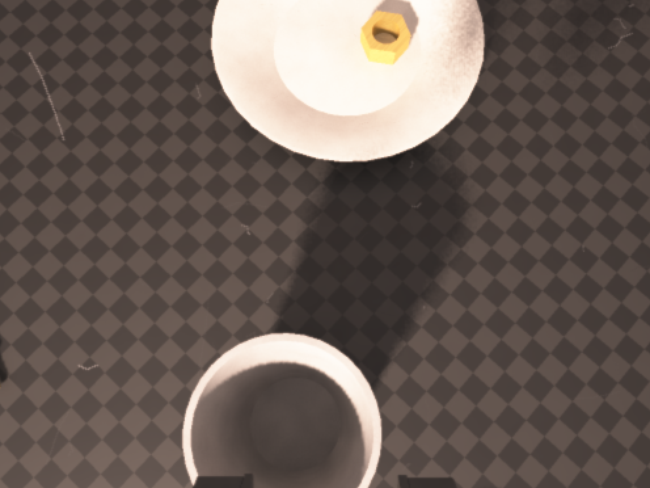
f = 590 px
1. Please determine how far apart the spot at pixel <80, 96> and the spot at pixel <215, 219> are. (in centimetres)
In the real scene, the spot at pixel <80, 96> and the spot at pixel <215, 219> are separated by 11.5 centimetres, point to point.
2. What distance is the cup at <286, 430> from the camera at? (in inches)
Relative to the camera, the cup at <286, 430> sits at a depth of 12.1 inches.
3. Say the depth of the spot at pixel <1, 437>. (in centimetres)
The estimated depth of the spot at pixel <1, 437> from the camera is 31.1 centimetres.
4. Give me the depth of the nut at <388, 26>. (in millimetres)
The distance between the lens and the nut at <388, 26> is 359 millimetres.
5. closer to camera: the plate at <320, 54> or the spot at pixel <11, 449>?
Of the plate at <320, 54> and the spot at pixel <11, 449>, the one in front from the camera's view is the spot at pixel <11, 449>.
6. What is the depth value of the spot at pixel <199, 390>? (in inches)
The range from the camera to the spot at pixel <199, 390> is 9.0 inches.
